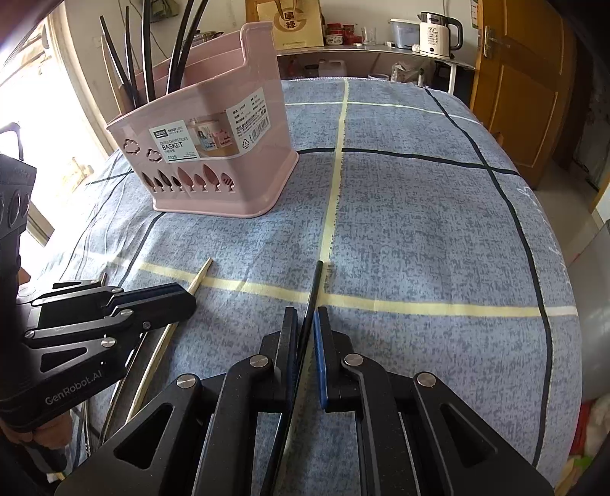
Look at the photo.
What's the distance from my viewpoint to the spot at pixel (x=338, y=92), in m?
0.322 meters
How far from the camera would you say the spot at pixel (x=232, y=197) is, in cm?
17.2 centimeters
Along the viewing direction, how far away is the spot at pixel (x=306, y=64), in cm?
104.3 centimeters
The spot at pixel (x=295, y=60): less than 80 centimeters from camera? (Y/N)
N
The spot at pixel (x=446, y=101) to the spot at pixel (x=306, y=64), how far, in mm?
1163 millimeters
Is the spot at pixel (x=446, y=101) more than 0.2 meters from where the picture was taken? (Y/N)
Y
